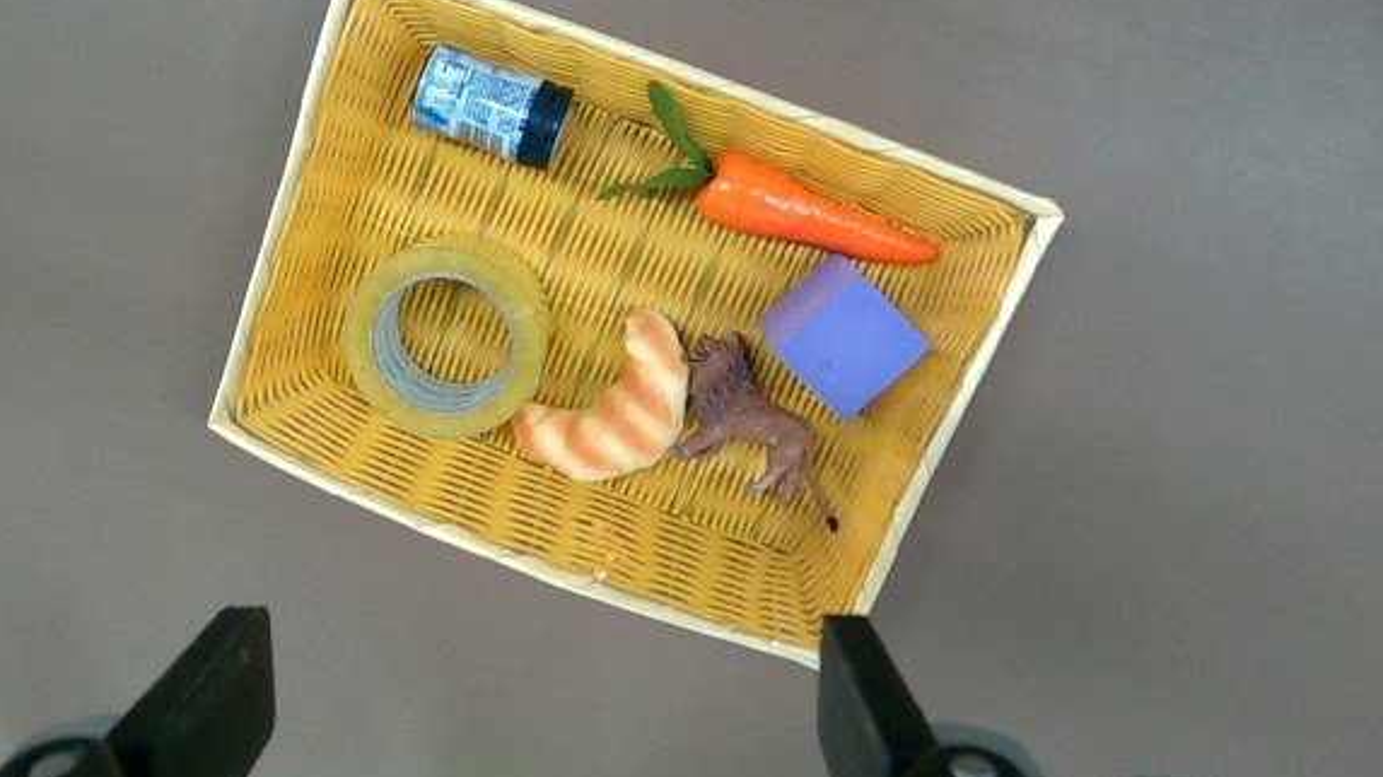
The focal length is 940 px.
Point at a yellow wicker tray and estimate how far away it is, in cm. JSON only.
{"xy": [672, 544], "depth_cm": 56.6}
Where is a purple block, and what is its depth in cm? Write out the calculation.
Pixel: (833, 329)
Opposite edges: (795, 290), (888, 384)
Size in the image = √((888 - 795)² + (384 - 290)²) = 132 px
Physical size ≈ 7.3 cm
Distance from the camera = focal length · physical size / size in the image = 940 · 7.3 / 132 = 52.0 cm
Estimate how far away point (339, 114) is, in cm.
50.1
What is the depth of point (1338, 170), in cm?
52.3
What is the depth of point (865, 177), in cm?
49.9
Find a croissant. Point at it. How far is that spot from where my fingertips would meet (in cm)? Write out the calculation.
Where the fingertips would meet: pixel (555, 635), depth ≈ 16.4 cm
Croissant: pixel (597, 442), depth ≈ 54.3 cm
Forward = object depth - fingertip depth = 54.3 - 16.4 = 37.9 cm
Right of the fingertips ≈ 0.0 cm
Down from the fingertips ≈ 2.6 cm
Straight-line distance = √(forward² + right² + down²) = √(37.9² + 0.0² + 2.6²) = 38.0 cm
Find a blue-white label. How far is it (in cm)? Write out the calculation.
Pixel: (474, 100)
Opposite edges: (418, 81), (527, 120)
Size in the image = √((527 - 418)² + (120 - 81)²) = 116 px
Physical size ≈ 6.1 cm
Distance from the camera = focal length · physical size / size in the image = 940 · 6.1 / 116 = 49.4 cm
